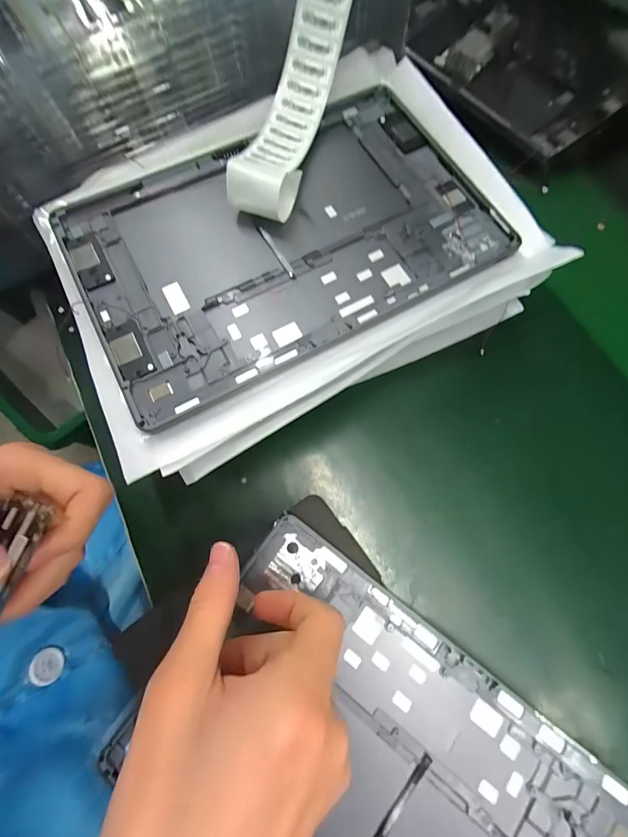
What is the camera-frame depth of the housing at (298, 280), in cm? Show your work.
Opposite edges: (107, 360), (480, 198)
Physical size parallel to the image plane ~ 26.2 cm
Size in the image = sqrt((480 - 107)**2 + (360 - 198)**2) = 407 px
Focal length ~ 370 px
Distance from the camera = focal length * physical size / size in the image = 370 * 26.2 / 407 = 23.8 cm
